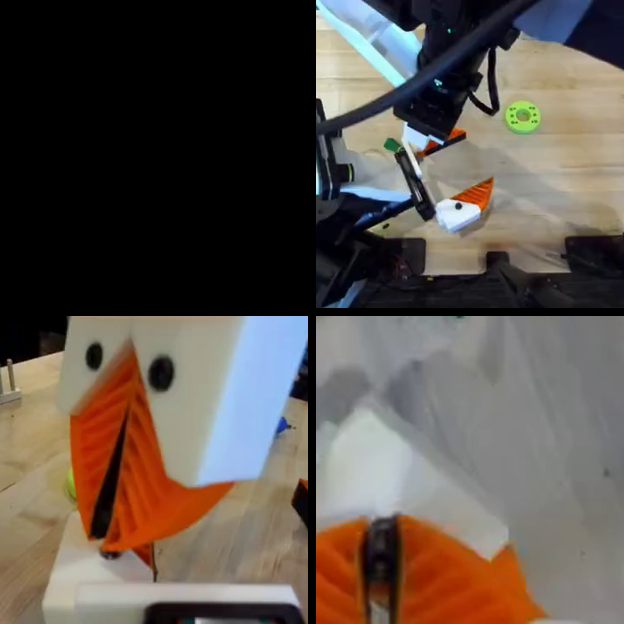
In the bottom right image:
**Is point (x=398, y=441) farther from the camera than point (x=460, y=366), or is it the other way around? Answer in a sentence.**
I'd go with point (x=460, y=366).

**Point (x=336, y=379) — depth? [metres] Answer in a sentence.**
It's roughly 0.369m from the lens.

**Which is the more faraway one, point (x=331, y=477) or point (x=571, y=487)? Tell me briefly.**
Probably point (x=571, y=487).

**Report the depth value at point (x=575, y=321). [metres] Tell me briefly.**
Maybe 0.358m.

